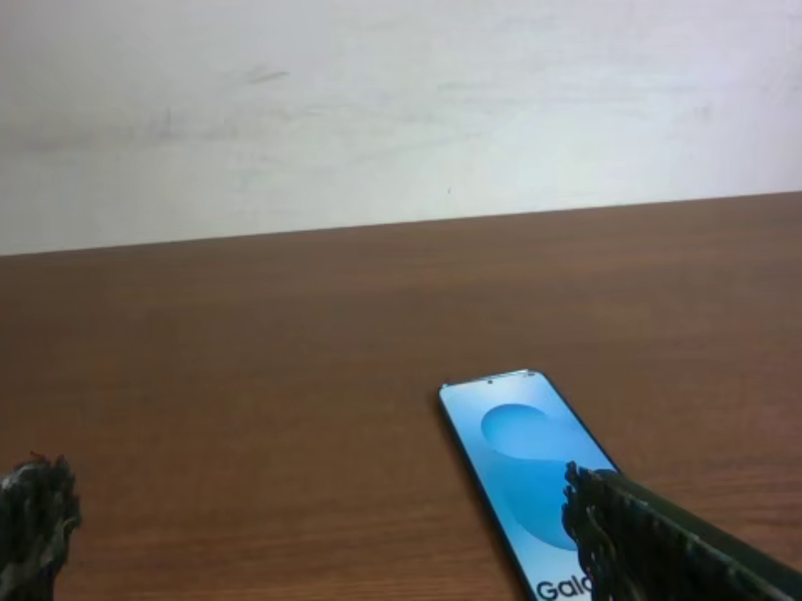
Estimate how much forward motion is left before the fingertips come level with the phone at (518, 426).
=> about 18.8 centimetres
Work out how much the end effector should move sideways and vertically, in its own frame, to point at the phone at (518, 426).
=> right: 11.2 centimetres, down: 13.8 centimetres
